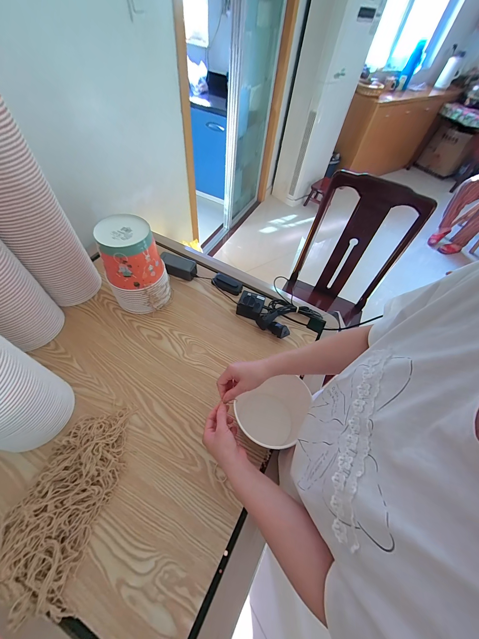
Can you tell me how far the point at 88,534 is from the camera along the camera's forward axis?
1.465 ft

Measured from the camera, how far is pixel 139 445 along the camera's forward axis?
0.54 m

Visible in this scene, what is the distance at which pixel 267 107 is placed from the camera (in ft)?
6.61

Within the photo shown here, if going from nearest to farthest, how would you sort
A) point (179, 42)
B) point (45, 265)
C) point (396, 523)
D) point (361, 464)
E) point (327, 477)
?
1. point (396, 523)
2. point (361, 464)
3. point (327, 477)
4. point (45, 265)
5. point (179, 42)

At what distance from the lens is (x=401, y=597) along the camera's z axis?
0.599 feet

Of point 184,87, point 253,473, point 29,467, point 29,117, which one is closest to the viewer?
point 253,473

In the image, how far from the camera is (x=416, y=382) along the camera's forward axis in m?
0.26

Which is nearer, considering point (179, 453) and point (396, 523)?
point (396, 523)

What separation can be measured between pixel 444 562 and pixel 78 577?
562 mm

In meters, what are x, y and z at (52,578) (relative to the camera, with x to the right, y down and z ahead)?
(-0.308, 0.426, 0.392)

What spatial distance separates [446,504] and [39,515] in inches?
23.24

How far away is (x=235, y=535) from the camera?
0.48 metres

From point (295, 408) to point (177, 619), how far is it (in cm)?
43.0

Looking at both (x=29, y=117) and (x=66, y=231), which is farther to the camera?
(x=29, y=117)

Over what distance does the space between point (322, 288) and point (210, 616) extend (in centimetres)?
123.1

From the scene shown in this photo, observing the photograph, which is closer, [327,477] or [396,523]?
[396,523]

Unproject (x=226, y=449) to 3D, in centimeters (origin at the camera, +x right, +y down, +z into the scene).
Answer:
(-2.3, 22.6, 41.3)

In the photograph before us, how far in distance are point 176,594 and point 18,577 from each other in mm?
254

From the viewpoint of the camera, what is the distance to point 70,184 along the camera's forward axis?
1.52 m

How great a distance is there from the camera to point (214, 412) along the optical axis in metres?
0.47

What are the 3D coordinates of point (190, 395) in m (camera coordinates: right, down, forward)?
(-0.125, 0.195, 0.609)

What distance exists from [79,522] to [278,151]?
9.645 ft

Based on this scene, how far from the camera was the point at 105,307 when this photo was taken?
73.2 centimetres
